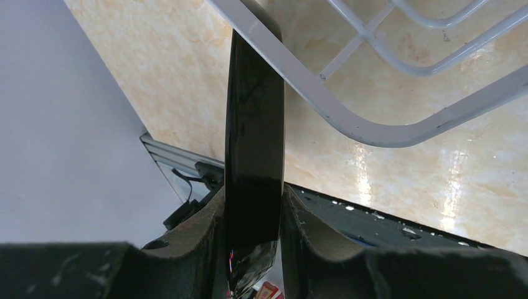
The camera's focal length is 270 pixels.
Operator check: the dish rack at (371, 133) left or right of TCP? For alignment with the dish rack, the direction of travel is right.
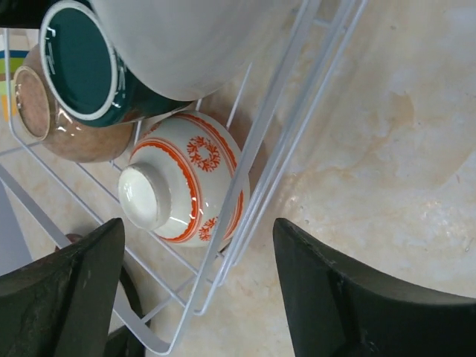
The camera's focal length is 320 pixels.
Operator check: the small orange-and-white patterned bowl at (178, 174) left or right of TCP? For alignment with the small orange-and-white patterned bowl, the direction of travel is left.
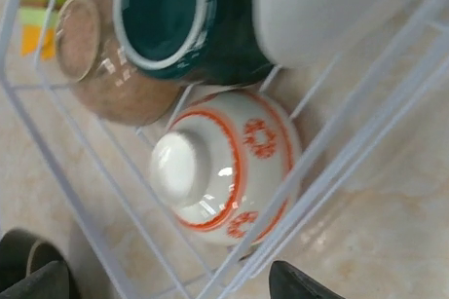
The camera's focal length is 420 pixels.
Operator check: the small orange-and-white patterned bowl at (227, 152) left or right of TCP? For alignment with the small orange-and-white patterned bowl, the direction of travel is right.
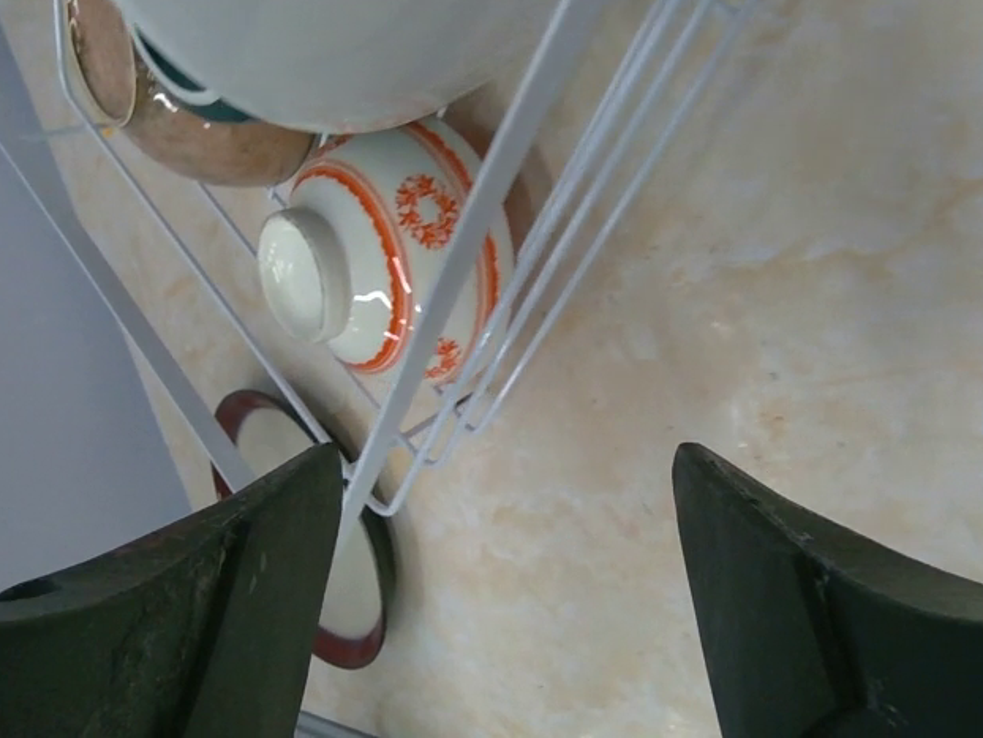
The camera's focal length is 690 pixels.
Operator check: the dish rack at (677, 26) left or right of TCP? For alignment with the dish rack, the direction of travel is right.
